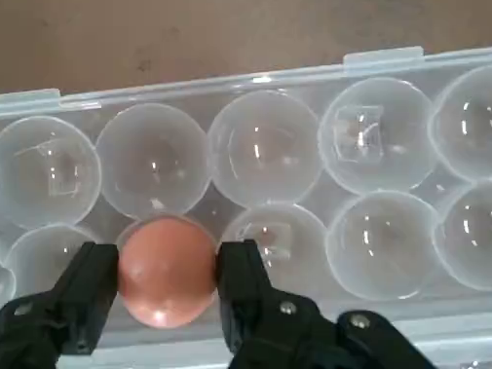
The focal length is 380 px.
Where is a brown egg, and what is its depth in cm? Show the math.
Location: (168, 256)
Edge pixels: (167, 217), (167, 327)
Apparent size = 327 − 217 = 110 px
True size ≈ 3.7 cm
Distance from the camera = focal length × true size ÷ apparent size = 380 × 3.7 ÷ 110 = 12.8 cm
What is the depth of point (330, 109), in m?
0.16
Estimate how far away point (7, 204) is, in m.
0.17
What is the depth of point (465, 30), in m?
0.18
